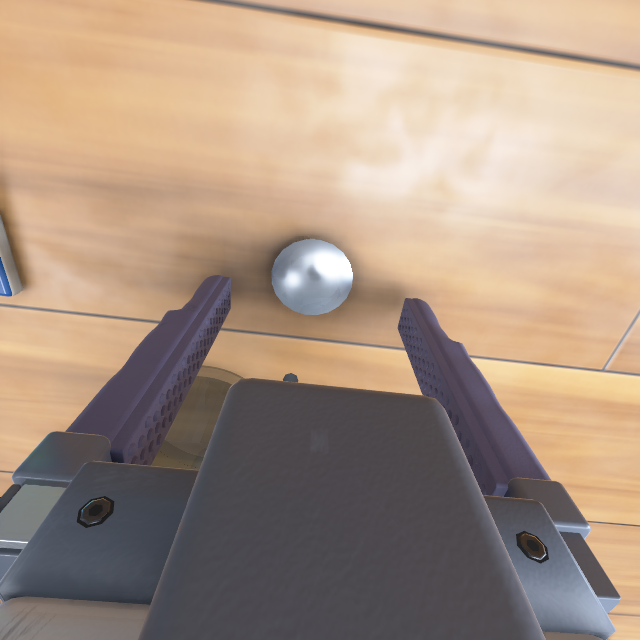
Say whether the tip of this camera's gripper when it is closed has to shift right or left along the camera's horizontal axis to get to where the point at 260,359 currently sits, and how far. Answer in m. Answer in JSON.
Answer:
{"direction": "left", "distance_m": 0.033}

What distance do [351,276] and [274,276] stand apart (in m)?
0.037

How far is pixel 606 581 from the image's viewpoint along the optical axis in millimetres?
63

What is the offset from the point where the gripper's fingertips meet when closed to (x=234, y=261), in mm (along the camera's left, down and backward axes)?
(41, -21, -9)

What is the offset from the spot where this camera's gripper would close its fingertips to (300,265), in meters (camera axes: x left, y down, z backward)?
(0.008, -0.018, 0.003)

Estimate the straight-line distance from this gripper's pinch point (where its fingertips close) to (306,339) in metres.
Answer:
0.037

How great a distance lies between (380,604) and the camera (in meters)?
0.028

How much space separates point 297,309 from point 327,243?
0.037 metres

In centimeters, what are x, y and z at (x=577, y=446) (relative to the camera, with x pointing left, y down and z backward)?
(-17.4, 8.5, -23.9)

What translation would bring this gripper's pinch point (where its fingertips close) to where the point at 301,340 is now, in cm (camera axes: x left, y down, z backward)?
(0.9, 2.0, -3.1)

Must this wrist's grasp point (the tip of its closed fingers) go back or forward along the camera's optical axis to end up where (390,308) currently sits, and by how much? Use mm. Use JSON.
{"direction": "forward", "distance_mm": 21}

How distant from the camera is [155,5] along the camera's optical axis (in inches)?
5.13

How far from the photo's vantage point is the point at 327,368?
209 mm

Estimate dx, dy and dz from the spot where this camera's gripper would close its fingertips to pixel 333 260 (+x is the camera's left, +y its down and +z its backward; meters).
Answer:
(-0.008, -0.020, 0.003)

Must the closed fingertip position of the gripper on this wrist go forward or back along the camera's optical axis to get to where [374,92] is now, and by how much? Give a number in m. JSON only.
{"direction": "back", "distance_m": 0.026}

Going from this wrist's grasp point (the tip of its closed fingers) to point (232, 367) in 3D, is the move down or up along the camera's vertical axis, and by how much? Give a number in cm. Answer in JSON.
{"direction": "down", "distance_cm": 3.6}

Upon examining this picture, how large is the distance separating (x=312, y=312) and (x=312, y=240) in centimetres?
3.7

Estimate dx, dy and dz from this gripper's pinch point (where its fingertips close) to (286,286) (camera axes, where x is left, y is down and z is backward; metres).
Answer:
(0.015, -0.008, -0.003)

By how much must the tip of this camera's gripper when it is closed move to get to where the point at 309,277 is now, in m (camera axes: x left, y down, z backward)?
(0.004, -0.012, 0.000)

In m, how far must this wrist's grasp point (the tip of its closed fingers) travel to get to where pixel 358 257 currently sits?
0.032
